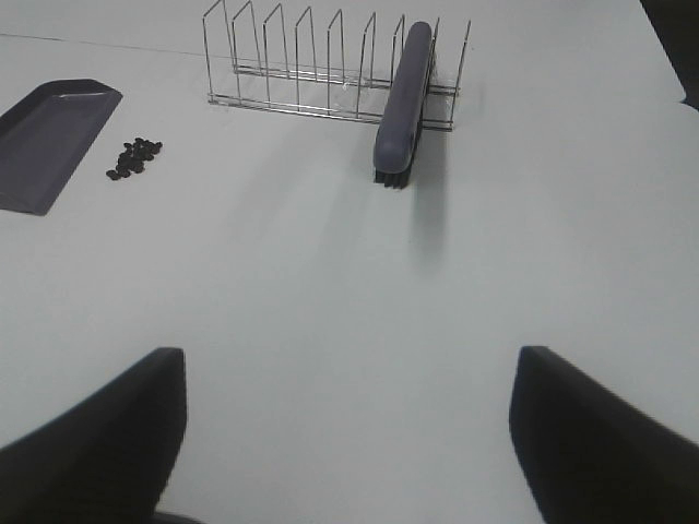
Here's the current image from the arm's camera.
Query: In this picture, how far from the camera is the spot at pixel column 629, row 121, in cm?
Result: About 65.0 cm
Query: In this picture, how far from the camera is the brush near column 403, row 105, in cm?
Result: About 44.7 cm
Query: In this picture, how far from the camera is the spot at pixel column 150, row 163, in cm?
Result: About 58.5 cm
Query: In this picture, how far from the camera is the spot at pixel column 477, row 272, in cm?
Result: About 48.2 cm
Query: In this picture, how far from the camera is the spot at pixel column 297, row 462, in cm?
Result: About 36.3 cm
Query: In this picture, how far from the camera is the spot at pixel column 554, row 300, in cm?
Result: About 46.0 cm
